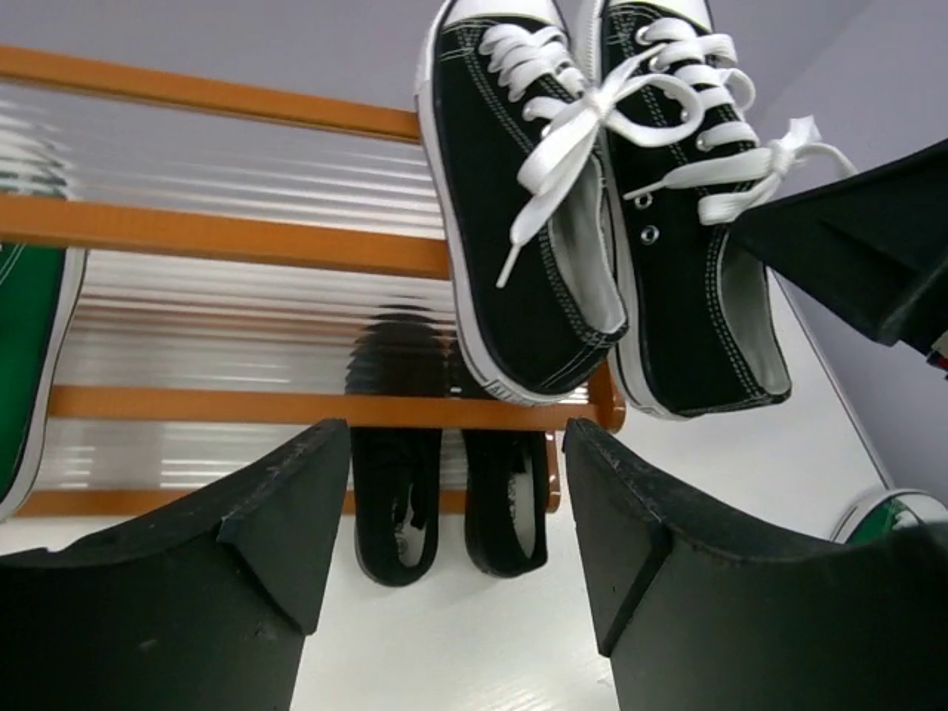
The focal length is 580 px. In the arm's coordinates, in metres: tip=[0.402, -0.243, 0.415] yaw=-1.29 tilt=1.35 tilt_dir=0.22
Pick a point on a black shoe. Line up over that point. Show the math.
Black shoe: pixel (508, 467)
Spot straight below the gripper: (349, 577)
Gap right in the picture ~ 0.121 m
Gap up in the picture ~ 0.086 m
Picture right, in the arm's axes = (cos(yaw), sin(yaw)) = (cos(-1.29), sin(-1.29)) = (0.277, -0.961)
Picture up, in the arm's axes = (-sin(yaw), cos(yaw)) = (0.961, 0.277)
Move = gap right * picture right + gap up * picture up = 0.121 * (0.277, -0.961) + 0.086 * (0.961, 0.277) = (0.116, -0.092) m
Goal = tip + move = (0.402, -0.243) + (0.116, -0.092) = (0.518, -0.335) m
Length of the move = sqrt(0.116**2 + (-0.092)**2) = 0.148 m
Lined up to begin with (within 0.02 m)? 0.148 >= 0.02, so no
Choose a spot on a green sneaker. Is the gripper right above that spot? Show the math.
Green sneaker: pixel (40, 280)
Spot straight below the gripper: (349, 577)
Gap right in the picture ~ -0.204 m
Gap up in the picture ~ 0.140 m
Picture right, in the arm's axes = (cos(yaw), sin(yaw)) = (cos(-1.29), sin(-1.29)) = (0.277, -0.961)
Picture up, in the arm's axes = (-sin(yaw), cos(yaw)) = (0.961, 0.277)
Move = gap right * picture right + gap up * picture up = -0.204 * (0.277, -0.961) + 0.140 * (0.961, 0.277) = (0.078, 0.235) m
Goal = tip + move = (0.402, -0.243) + (0.078, 0.235) = (0.480, -0.008) m
Length of the move = sqrt(0.078**2 + 0.235**2) = 0.248 m
Lined up (within 0.02 m)? 0.248 >= 0.02, so no
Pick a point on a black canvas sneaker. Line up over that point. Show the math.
Black canvas sneaker: pixel (511, 119)
Spot straight below the gripper: (349, 577)
Gap right in the picture ~ 0.033 m
Gap up in the picture ~ 0.164 m
Picture right, in the arm's axes = (cos(yaw), sin(yaw)) = (cos(-1.29), sin(-1.29)) = (0.277, -0.961)
Picture up, in the arm's axes = (-sin(yaw), cos(yaw)) = (0.961, 0.277)
Move = gap right * picture right + gap up * picture up = 0.033 * (0.277, -0.961) + 0.164 * (0.961, 0.277) = (0.167, 0.014) m
Goal = tip + move = (0.402, -0.243) + (0.167, 0.014) = (0.569, -0.229) m
Length of the move = sqrt(0.167**2 + 0.014**2) = 0.168 m
Lined up to begin with (within 0.02 m)? 0.168 >= 0.02, so no
